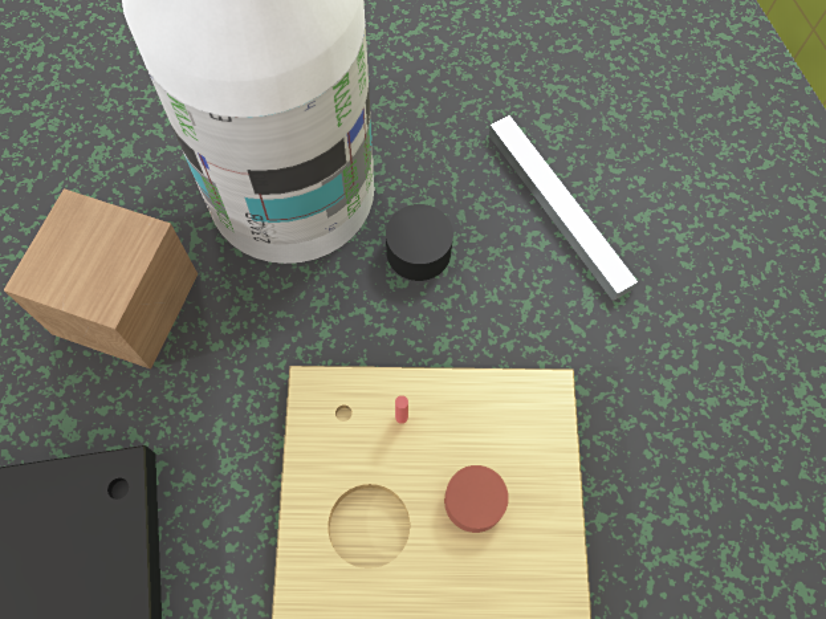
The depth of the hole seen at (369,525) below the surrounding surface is 7 millimeters.
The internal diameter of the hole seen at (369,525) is 25 millimeters.
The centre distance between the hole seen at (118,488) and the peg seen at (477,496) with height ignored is 110 millimeters.
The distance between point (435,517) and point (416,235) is 95 millimeters.
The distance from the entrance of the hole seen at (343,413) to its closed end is 4 millimeters.
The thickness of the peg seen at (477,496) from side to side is 19 millimeters.
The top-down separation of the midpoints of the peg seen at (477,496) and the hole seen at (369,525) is 33 millimeters.
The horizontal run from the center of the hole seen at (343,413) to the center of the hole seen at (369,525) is 36 millimeters.
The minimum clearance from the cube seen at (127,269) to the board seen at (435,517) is 46 millimeters.
